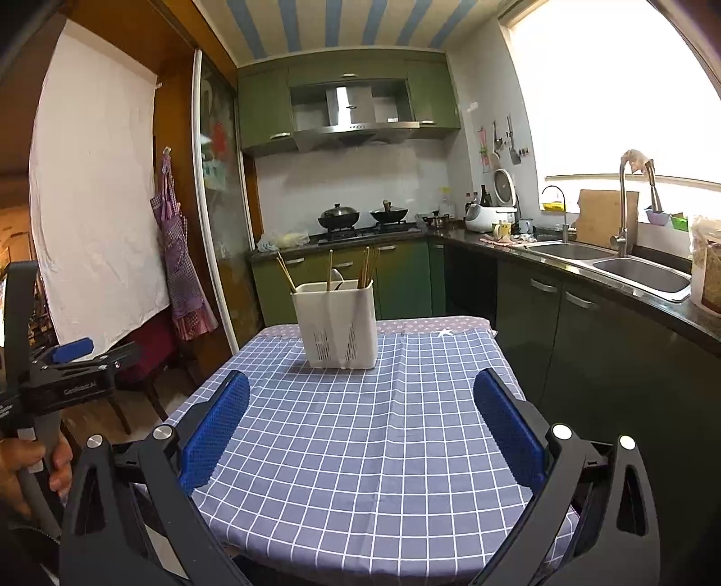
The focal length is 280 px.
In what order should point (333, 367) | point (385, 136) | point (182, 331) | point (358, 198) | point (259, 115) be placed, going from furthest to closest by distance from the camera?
1. point (358, 198)
2. point (385, 136)
3. point (259, 115)
4. point (182, 331)
5. point (333, 367)

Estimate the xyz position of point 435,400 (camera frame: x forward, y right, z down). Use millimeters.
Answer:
(399, 120, 160)

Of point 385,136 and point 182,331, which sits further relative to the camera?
point 385,136

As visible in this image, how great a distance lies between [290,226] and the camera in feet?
7.74

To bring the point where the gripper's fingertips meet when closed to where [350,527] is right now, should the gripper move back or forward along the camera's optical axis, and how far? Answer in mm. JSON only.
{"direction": "forward", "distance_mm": 85}

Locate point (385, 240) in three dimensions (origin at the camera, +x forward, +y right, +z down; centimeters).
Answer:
(192.4, 18.5, -39.8)

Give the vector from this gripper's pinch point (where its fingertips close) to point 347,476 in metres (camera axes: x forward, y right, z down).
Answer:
(0.155, -0.014, 0.179)

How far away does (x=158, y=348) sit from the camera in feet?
4.11

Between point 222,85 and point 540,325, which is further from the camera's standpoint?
point 222,85

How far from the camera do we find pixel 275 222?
7.669 ft

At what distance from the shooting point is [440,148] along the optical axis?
227.3 cm

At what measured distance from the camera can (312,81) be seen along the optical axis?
5.422 feet

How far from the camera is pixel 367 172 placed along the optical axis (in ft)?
7.52

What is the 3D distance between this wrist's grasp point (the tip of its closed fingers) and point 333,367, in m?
0.42

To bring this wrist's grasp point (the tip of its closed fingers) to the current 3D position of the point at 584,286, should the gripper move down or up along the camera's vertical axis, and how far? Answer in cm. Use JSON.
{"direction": "up", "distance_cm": 6.8}

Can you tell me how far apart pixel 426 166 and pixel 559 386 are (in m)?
2.19

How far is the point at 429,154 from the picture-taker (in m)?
2.29

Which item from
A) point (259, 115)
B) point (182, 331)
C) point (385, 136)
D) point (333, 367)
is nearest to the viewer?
point (333, 367)

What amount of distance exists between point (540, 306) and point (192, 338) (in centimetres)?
177.4

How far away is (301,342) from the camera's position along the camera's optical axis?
2.162ft

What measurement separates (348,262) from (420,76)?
1685mm

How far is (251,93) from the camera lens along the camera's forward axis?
1627 millimetres

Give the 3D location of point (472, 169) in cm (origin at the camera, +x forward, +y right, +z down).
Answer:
(190.4, 90.5, -101.7)

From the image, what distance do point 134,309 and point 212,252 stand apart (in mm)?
503

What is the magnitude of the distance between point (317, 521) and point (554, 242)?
1.42 m

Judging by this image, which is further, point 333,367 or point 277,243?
point 277,243

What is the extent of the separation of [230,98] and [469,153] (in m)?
1.93
